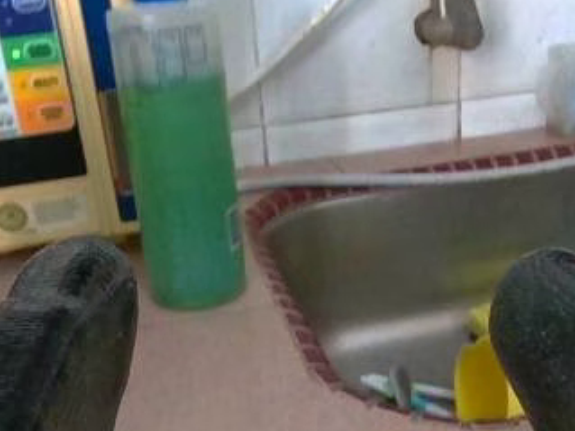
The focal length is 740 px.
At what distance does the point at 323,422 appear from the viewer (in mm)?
313

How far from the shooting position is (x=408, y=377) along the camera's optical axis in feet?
1.92

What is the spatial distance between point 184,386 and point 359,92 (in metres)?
0.39

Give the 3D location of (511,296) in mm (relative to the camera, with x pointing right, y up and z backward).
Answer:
(31, -11, -102)

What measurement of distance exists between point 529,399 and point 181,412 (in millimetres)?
252

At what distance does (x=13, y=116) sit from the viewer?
0.43m

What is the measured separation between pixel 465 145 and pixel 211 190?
1.170ft

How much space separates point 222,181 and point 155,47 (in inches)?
3.20

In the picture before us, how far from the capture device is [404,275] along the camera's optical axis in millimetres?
631

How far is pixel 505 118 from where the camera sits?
70.1cm

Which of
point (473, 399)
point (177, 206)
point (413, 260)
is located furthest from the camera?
point (413, 260)

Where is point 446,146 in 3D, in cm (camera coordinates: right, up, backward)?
(14.7, 6.4, -68.2)

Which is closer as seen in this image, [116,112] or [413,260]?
[116,112]

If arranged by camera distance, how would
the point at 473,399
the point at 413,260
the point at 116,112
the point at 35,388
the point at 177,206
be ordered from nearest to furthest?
the point at 35,388
the point at 177,206
the point at 116,112
the point at 473,399
the point at 413,260

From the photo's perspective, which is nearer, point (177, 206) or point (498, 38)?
point (177, 206)

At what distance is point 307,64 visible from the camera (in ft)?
2.10

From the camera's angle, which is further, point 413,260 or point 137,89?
point 413,260

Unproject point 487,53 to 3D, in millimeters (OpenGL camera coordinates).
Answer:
(184, 150, -677)

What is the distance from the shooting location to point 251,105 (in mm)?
643

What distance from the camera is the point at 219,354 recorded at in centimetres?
37.2

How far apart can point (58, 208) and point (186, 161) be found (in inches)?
4.69

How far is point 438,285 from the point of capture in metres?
0.64

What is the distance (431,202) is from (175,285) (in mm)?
278
